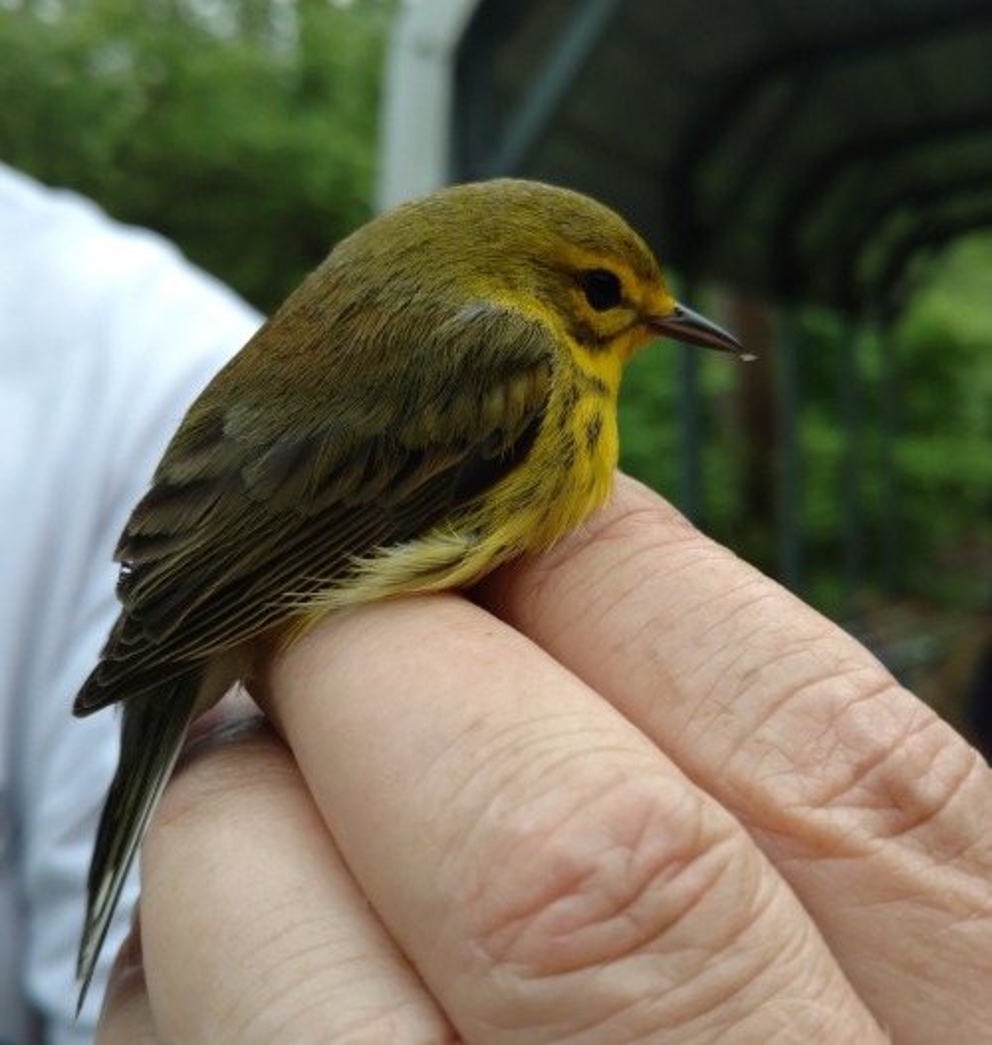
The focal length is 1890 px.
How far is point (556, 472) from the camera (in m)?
0.17
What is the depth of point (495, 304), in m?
0.18
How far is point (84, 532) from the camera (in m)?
0.23
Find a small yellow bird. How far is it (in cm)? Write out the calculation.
Pixel: (372, 455)
Edges: (80, 1002), (610, 211)
Size in pixels = √((610 − 80)² + (1002 − 211)²) = 952 px
Actual size ≈ 8.8 cm
Distance = focal length × actual size / size in pixels = 1890 × 8.8 / 952 = 17.5 cm
